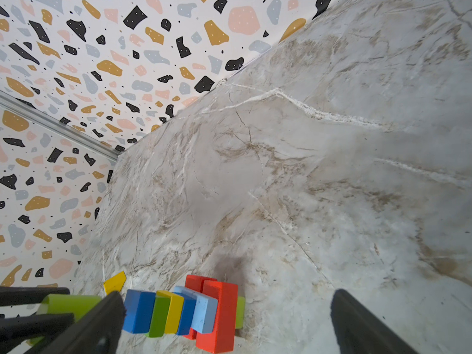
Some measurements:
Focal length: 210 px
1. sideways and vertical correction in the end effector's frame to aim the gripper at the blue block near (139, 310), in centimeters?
7.5 centimeters left; 9.0 centimeters down
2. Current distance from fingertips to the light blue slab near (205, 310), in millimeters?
138 millimeters
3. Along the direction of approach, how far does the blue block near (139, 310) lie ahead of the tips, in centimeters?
5.6 centimeters
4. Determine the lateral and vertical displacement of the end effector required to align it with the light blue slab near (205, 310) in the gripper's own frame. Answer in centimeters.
2.1 centimeters left; 11.6 centimeters down
